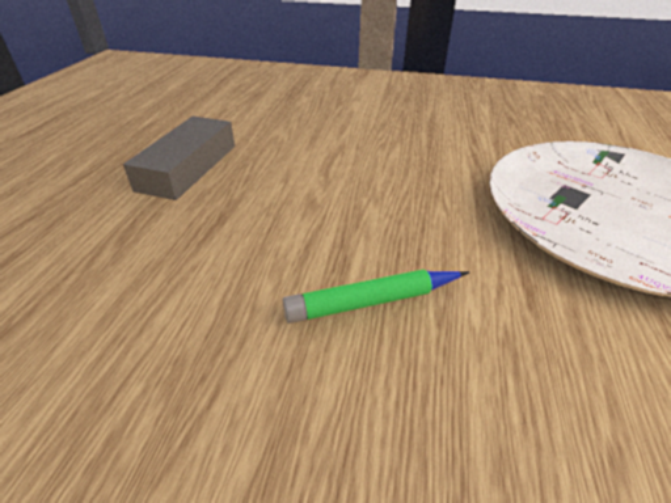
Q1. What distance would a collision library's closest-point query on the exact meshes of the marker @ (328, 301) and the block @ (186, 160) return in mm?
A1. About 155 mm.

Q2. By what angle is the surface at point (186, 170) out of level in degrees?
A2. About 90 degrees.

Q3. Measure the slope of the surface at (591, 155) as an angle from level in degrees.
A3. About 34 degrees.

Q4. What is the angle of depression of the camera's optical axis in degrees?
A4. About 41 degrees.

